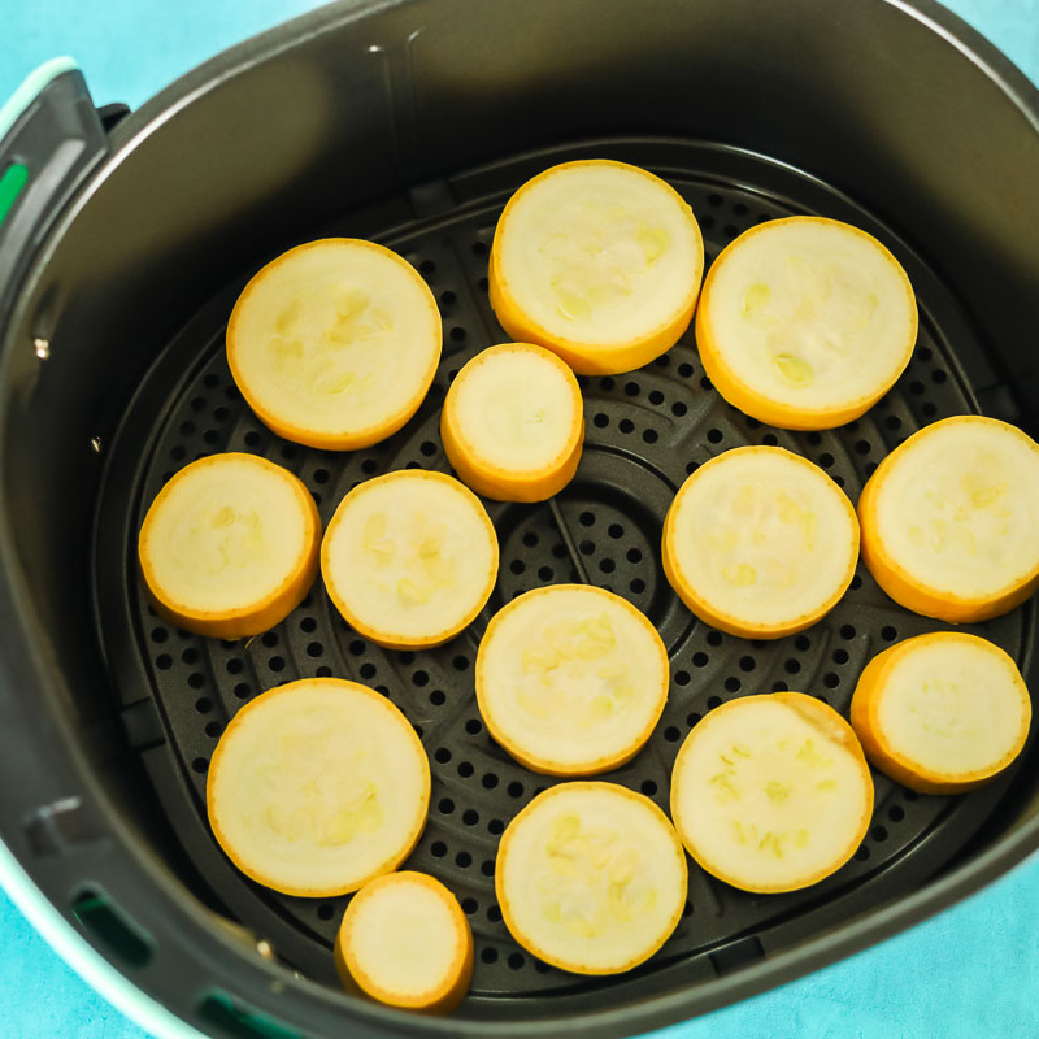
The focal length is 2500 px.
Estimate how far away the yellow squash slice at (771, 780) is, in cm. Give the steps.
Opposite edges: (669, 795), (873, 795)
True size ≈ 4.2 cm
Size in pixels = 873 - 669 = 204 px
Distance from the camera = focal length · true size / size in pixels = 2500 · 4.2 / 204 = 51.5 cm
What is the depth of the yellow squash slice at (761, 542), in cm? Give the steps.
Opposite edges: (662, 542), (860, 542)
True size ≈ 4.2 cm
Size in pixels = 860 - 662 = 198 px
Distance from the camera = focal length · true size / size in pixels = 2500 · 4.2 / 198 = 53.0 cm
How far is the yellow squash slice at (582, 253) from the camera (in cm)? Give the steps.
Opposite edges: (488, 268), (703, 268)
True size ≈ 4.7 cm
Size in pixels = 703 - 488 = 215 px
Distance from the camera = focal length · true size / size in pixels = 2500 · 4.7 / 215 = 54.7 cm
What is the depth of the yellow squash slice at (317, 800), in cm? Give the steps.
Opposite edges: (206, 787), (431, 787)
True size ≈ 4.7 cm
Size in pixels = 431 - 206 = 225 px
Distance from the camera = focal length · true size / size in pixels = 2500 · 4.7 / 225 = 52.2 cm
